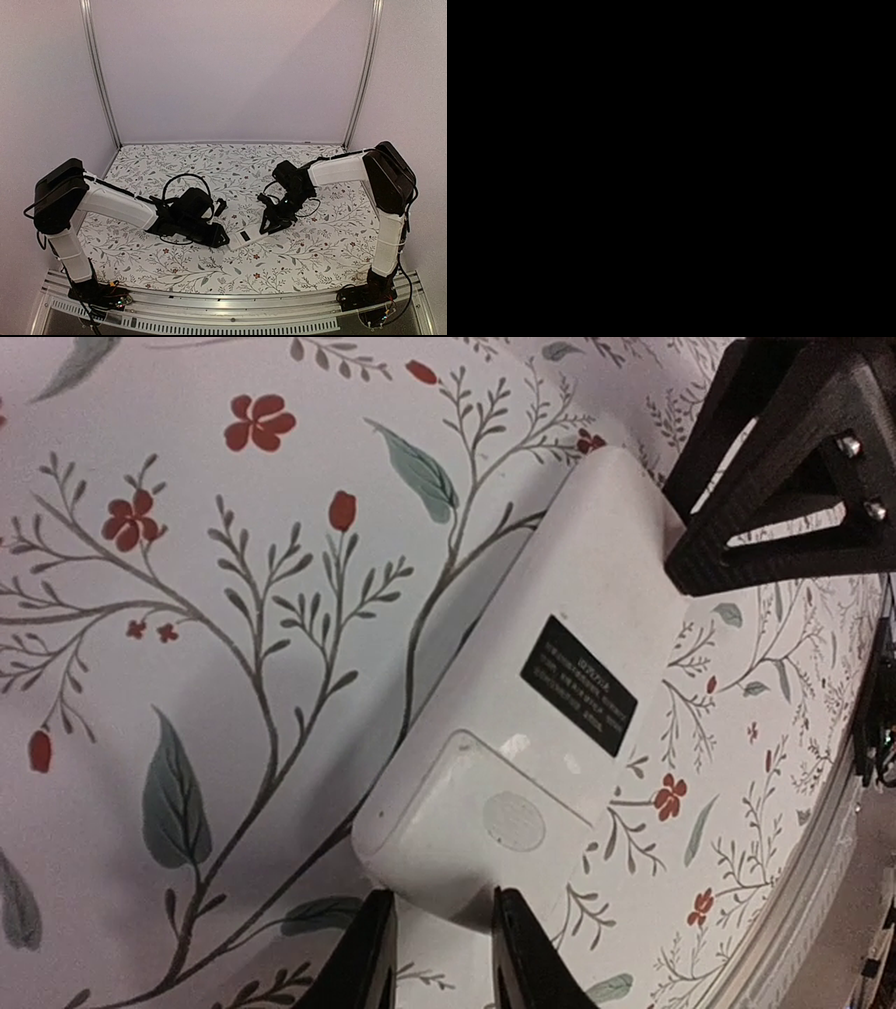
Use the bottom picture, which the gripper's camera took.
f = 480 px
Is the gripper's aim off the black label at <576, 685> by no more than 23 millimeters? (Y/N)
N
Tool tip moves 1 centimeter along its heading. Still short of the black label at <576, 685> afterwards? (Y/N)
Y
